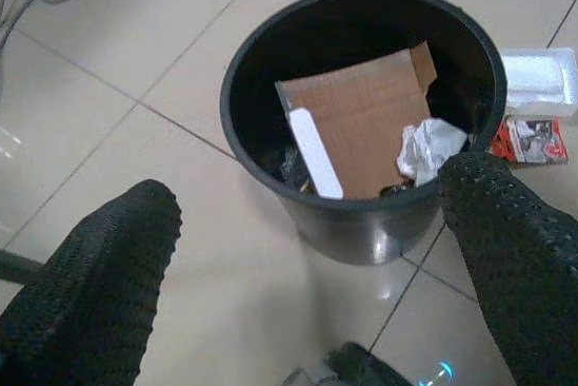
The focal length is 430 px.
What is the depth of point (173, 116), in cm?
77.2
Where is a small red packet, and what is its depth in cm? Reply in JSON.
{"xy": [533, 142], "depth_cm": 60.3}
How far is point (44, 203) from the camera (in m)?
0.744
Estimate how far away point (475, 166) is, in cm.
8.6
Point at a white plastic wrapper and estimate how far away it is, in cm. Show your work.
Position in the image: (431, 142)
Opposite edges: (401, 173), (447, 122)
Span in the image = √((447 − 401)² + (173 − 122)²) = 69 px
Real span ≈ 7.1 cm
Distance from the camera = focal length × real span / span in the image = 430 × 7.1 / 69 = 44.2 cm
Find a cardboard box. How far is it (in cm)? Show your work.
Position in the image: (360, 105)
Opposite edges: (352, 66), (385, 187)
Span in the image = √((385 − 352)² + (187 − 66)²) = 125 px
Real span ≈ 14.1 cm
Distance from the camera = focal length × real span / span in the image = 430 × 14.1 / 125 = 48.5 cm
